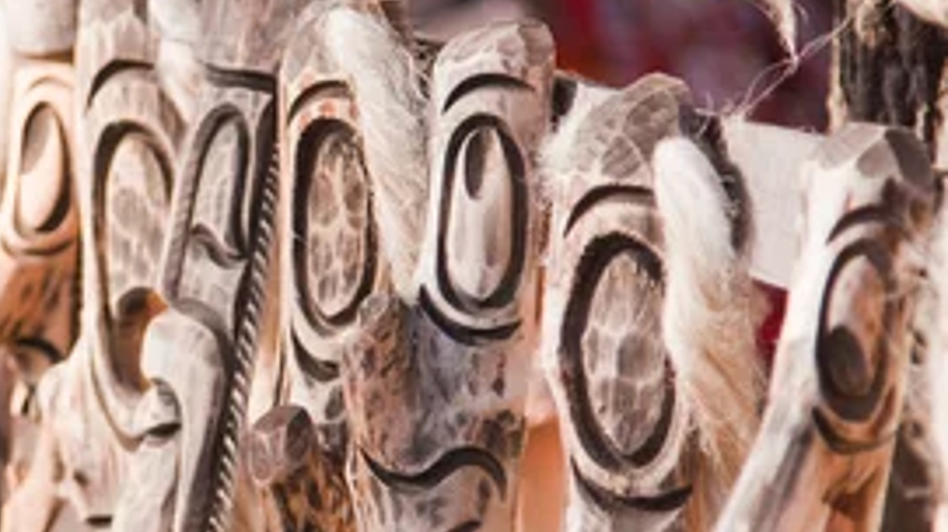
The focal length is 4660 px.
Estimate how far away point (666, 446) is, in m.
1.410
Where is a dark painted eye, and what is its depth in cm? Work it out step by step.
Location: (855, 330)
Endpoints: (848, 418), (862, 243)
Apparent span = sqrt((862 - 848)**2 + (418 - 243)**2) = 176 px
Real span ~ 4.9 cm
Distance = focal length * real span / apparent span = 4660 * 4.9 / 176 = 129.7 cm
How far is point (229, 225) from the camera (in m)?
1.653
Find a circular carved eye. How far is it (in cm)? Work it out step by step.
Location: (617, 355)
Endpoints: (613, 236), (624, 470)
Apparent span = sqrt((624 - 613)**2 + (470 - 236)**2) = 234 px
Real span ~ 7.2 cm
Distance = focal length * real span / apparent span = 4660 * 7.2 / 234 = 143.4 cm
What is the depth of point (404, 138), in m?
1.549
